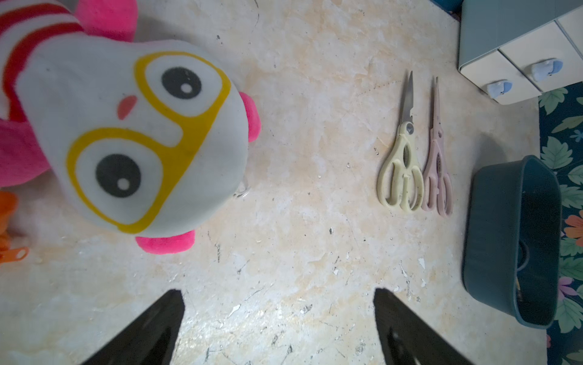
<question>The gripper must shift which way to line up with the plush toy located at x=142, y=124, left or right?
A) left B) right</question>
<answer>A) left</answer>
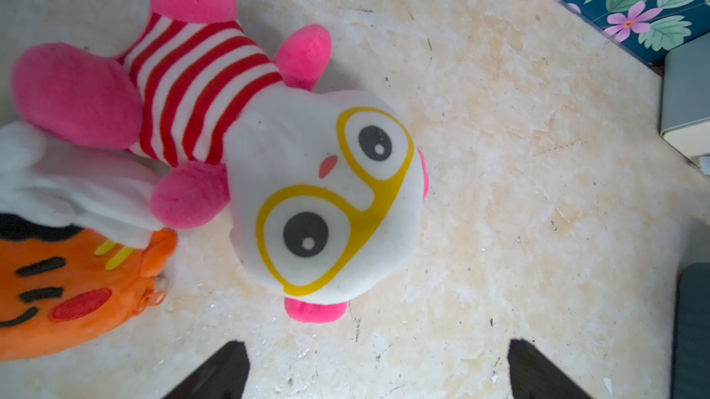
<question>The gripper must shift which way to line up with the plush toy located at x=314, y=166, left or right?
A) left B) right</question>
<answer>A) left</answer>
